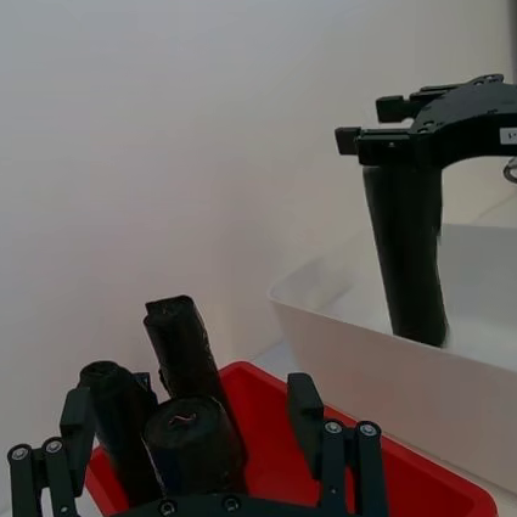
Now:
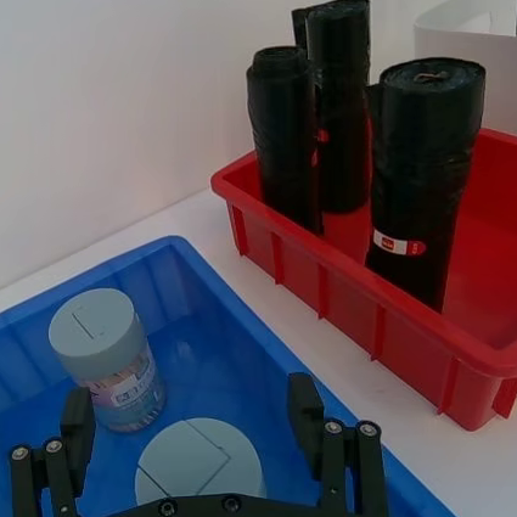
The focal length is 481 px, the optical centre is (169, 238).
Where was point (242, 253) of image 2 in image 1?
out of view
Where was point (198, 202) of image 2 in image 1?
hidden
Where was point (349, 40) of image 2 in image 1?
[181, 342]
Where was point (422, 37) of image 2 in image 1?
[277, 308]
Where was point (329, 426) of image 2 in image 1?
on the gripper
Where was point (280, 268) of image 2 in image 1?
out of view
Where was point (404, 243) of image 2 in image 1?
out of view
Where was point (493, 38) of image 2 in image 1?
[322, 318]
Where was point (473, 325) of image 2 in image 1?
out of view
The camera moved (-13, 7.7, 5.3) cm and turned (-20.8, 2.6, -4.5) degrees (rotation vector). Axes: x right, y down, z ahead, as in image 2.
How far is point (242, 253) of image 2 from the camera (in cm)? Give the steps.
In image 1: out of view, so can't triangulate
Depth ≈ 39.7 cm
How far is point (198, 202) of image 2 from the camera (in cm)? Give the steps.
In image 1: hidden, so can't triangulate
Depth ≈ 47.7 cm
